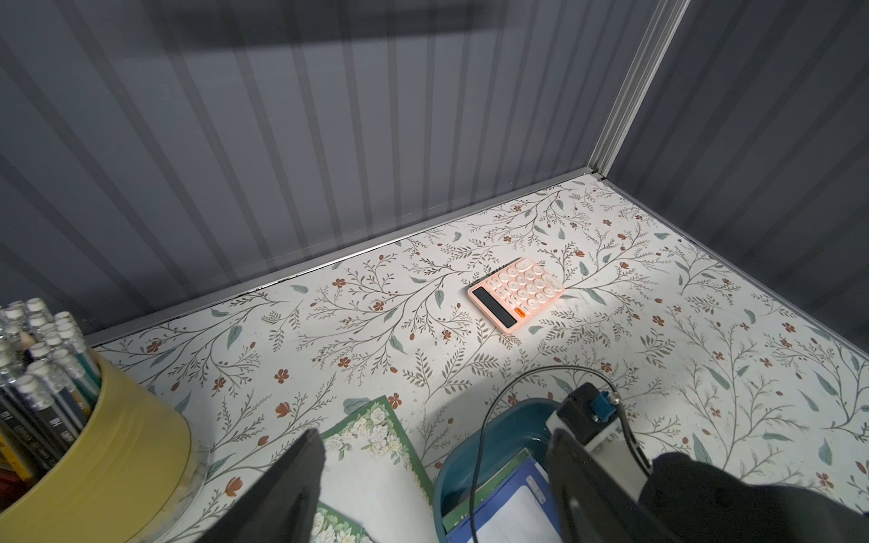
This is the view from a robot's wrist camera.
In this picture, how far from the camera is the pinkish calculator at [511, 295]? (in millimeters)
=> Roughly 450 mm from the viewpoint.
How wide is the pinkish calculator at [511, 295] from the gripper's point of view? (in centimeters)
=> About 8.6 cm across.
